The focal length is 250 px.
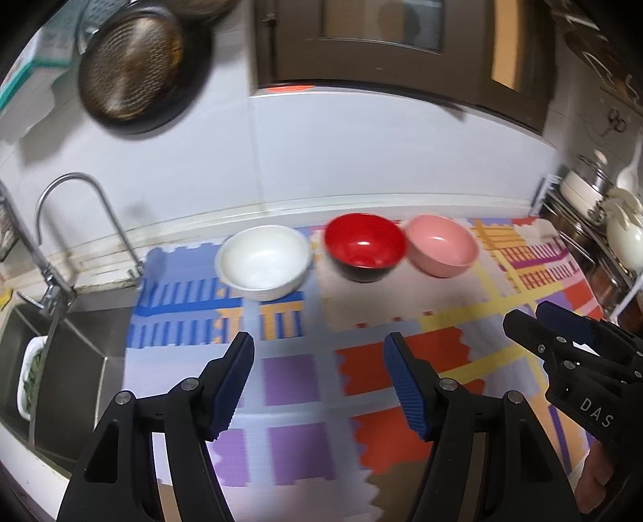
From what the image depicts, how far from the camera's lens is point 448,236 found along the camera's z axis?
0.390 metres

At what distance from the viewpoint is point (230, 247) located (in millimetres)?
342

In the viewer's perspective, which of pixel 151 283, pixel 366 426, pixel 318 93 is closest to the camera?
pixel 366 426

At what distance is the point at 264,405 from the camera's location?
0.235 m

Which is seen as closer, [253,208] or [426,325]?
[426,325]

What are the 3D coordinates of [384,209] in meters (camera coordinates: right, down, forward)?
(0.122, -0.116, 0.436)

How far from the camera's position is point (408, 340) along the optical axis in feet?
0.954

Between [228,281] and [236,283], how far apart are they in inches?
1.20

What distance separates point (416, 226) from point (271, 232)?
0.235 metres

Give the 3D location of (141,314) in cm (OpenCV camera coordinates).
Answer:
(-27.6, 6.4, 30.8)

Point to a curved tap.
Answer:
[76,176]

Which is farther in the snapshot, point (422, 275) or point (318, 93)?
point (422, 275)

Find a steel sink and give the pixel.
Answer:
(60, 353)

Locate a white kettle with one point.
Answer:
(623, 237)

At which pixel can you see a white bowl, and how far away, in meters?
[263,261], 0.365 meters

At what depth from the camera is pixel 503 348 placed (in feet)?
0.884

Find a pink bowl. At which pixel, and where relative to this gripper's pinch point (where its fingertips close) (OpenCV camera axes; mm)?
(441, 245), offset (214, -82, 262)

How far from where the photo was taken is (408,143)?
0.358 metres

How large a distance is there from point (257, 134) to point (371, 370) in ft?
1.153

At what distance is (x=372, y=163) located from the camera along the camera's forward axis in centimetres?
37.9

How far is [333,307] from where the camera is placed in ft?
1.074

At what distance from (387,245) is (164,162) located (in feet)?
1.227
